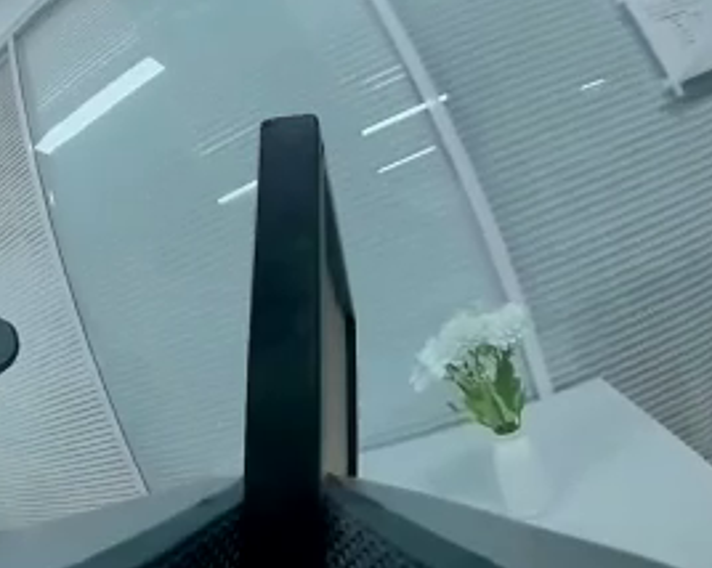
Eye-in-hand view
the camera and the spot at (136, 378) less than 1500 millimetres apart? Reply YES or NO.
YES
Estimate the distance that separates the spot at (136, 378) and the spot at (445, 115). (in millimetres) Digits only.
991
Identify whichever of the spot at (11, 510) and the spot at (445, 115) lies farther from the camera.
spot at (11, 510)
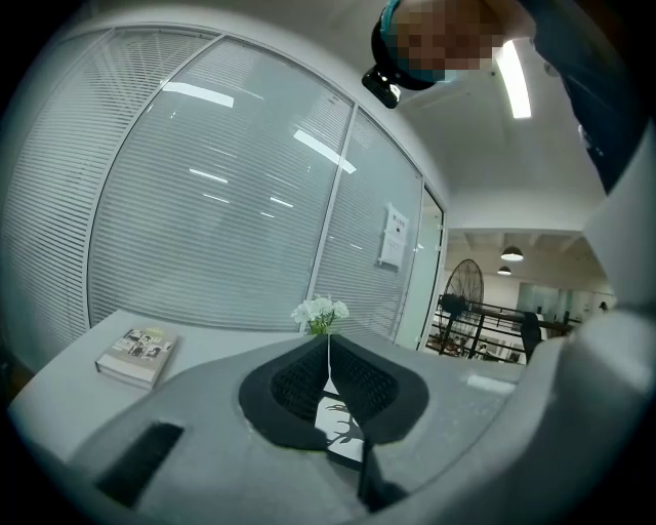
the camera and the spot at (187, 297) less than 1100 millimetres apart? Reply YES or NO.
YES
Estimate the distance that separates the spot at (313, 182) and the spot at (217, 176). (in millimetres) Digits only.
457
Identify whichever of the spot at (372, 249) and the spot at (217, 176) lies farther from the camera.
spot at (372, 249)
